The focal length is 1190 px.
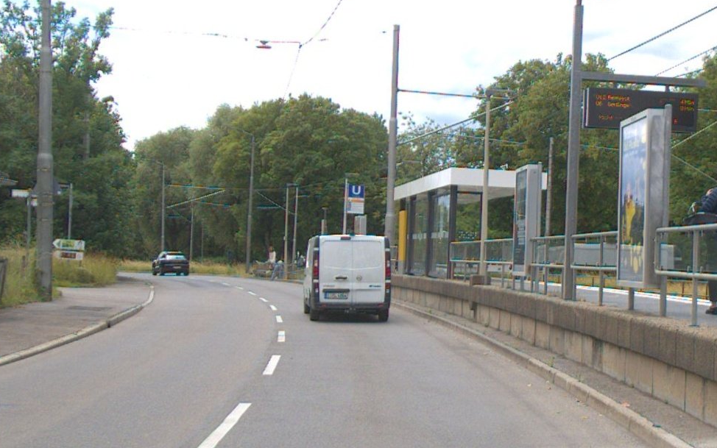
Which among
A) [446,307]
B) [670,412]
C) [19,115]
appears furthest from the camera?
[19,115]

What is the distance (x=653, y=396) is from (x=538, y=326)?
7122 mm

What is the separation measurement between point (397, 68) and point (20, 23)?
20.6 m

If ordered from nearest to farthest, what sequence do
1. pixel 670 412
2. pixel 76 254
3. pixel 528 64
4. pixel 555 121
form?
pixel 670 412
pixel 76 254
pixel 555 121
pixel 528 64

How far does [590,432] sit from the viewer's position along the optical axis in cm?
1041

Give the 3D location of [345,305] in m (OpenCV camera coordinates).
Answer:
(-0.28, 1.76, 26.89)

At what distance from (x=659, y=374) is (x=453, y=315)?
671 inches

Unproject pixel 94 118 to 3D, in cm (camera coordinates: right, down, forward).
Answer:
(-1354, -514, 6281)

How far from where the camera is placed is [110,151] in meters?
58.9

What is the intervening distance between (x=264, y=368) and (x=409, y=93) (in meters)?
28.3

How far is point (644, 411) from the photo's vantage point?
10.8m

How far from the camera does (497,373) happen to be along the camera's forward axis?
16035 millimetres

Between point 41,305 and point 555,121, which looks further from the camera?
point 555,121

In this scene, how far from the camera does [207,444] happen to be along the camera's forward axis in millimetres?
9585

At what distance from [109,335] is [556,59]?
5213cm

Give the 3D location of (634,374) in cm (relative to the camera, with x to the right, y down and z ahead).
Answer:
(302, 157, 1282)

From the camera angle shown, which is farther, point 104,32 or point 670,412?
point 104,32

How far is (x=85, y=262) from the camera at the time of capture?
158ft

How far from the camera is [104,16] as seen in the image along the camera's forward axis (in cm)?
5549

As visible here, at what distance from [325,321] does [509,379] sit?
13.4 metres

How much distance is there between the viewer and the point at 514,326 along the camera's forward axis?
21.2 metres

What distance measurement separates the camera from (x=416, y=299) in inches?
1393
